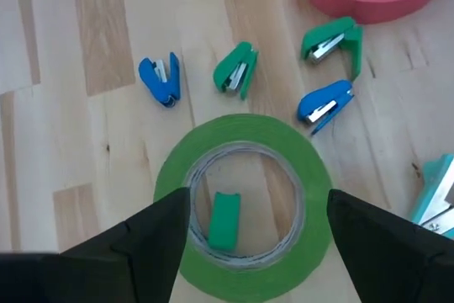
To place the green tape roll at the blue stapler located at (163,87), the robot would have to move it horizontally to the left in the image.
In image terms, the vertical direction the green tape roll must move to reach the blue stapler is up.
